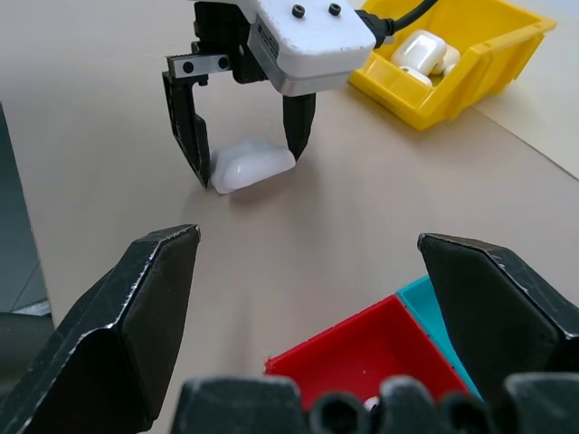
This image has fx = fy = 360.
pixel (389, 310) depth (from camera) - 16.6 centimetres.
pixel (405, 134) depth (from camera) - 31.8 centimetres.
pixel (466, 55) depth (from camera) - 27.0 centimetres.
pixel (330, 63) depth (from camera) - 15.8 centimetres.
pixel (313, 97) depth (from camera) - 24.7 centimetres.
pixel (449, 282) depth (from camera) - 8.7 centimetres.
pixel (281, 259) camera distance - 22.2 centimetres.
